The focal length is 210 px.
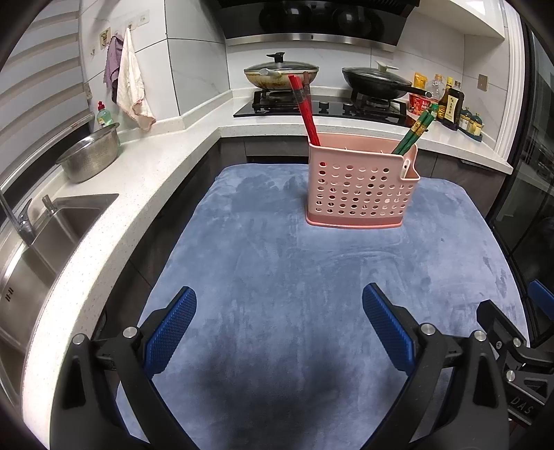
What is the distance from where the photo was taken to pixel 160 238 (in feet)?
1.359

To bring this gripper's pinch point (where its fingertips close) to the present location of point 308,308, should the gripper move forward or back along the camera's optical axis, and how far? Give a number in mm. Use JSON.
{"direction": "forward", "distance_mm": 133}

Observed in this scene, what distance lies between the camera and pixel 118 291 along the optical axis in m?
0.281

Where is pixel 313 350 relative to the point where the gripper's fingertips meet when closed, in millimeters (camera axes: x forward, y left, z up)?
(91, -44, -116)

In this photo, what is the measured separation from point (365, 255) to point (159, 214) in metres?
0.403

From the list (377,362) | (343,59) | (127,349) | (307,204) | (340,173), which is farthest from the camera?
(343,59)

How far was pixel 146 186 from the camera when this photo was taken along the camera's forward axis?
393mm

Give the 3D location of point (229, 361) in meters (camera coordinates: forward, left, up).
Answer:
(0.214, 0.058, -0.165)

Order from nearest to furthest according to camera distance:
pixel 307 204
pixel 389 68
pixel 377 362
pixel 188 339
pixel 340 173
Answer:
pixel 377 362 → pixel 188 339 → pixel 340 173 → pixel 307 204 → pixel 389 68

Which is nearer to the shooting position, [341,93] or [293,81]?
[293,81]

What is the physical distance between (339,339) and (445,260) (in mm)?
246

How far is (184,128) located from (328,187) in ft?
1.969

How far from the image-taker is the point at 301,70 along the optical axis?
26.19 inches

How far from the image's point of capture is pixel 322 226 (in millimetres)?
367

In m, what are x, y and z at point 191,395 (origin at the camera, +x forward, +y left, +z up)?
(0.179, 0.103, -0.204)

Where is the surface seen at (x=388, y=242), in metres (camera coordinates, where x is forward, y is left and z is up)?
(0.332, -0.191, -0.030)

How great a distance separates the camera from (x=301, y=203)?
414 millimetres

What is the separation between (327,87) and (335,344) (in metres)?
1.199

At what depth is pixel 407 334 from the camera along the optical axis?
0.198 feet

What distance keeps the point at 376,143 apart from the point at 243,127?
46.5 centimetres

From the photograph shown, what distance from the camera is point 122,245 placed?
0.938 feet

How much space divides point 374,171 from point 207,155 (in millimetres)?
491

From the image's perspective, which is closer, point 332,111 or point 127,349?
point 127,349

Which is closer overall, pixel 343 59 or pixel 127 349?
pixel 127 349

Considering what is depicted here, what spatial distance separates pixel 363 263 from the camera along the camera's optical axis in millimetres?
307

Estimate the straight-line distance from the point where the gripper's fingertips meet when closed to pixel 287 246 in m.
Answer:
0.211

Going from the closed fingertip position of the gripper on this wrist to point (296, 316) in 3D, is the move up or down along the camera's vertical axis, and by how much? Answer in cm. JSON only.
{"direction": "down", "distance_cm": 8.3}
